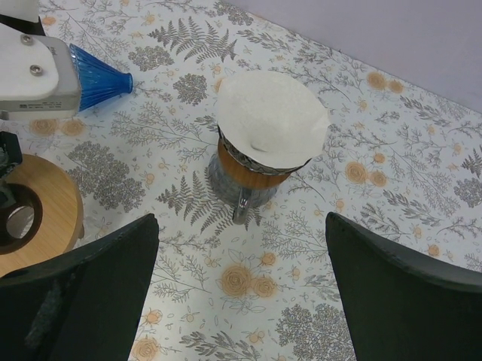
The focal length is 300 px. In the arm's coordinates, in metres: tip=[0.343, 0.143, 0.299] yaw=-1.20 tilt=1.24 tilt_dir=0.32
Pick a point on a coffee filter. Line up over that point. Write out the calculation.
Coffee filter: at (272, 118)
Going straight down, the gripper lands at: (215, 270)
Error right in the picture ≈ 0.046 m
Error up in the picture ≈ 0.134 m
Picture right, in the arm's axes = (cos(yaw), sin(yaw)) = (cos(-1.20), sin(-1.20)) = (0.362, -0.932)
Picture up, in the arm's axes = (-sin(yaw), cos(yaw)) = (0.932, 0.362)
Move = error right × picture right + error up × picture up = 0.046 × (0.362, -0.932) + 0.134 × (0.932, 0.362) = (0.142, 0.006) m
Goal = tip + move = (0.343, 0.143) + (0.142, 0.006) = (0.485, 0.149) m
Distance to move = √(0.142² + 0.006²) = 0.142 m
Already lined up (within 0.02 m)? 0.142 ≥ 0.02, so no
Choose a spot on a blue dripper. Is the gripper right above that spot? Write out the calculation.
Blue dripper: at (102, 82)
Going straight down, the gripper lands at: (215, 270)
Error right in the picture ≈ -0.174 m
Error up in the picture ≈ 0.256 m
Picture right, in the arm's axes = (cos(yaw), sin(yaw)) = (cos(-1.20), sin(-1.20)) = (0.362, -0.932)
Picture up, in the arm's axes = (-sin(yaw), cos(yaw)) = (0.932, 0.362)
Move = error right × picture right + error up × picture up = -0.174 × (0.362, -0.932) + 0.256 × (0.932, 0.362) = (0.176, 0.255) m
Goal = tip + move = (0.343, 0.143) + (0.176, 0.255) = (0.519, 0.398) m
Distance to move = √(0.176² + 0.255²) = 0.310 m
Lined up (within 0.02 m)? 0.310 ≥ 0.02, so no
